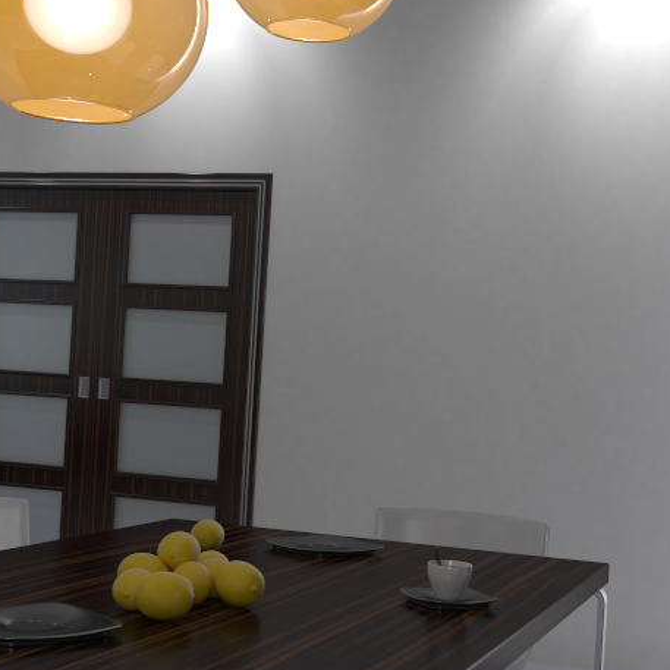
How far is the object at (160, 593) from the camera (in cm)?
203.9
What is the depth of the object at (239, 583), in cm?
218.8
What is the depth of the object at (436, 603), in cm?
234.0
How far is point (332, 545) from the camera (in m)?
2.921
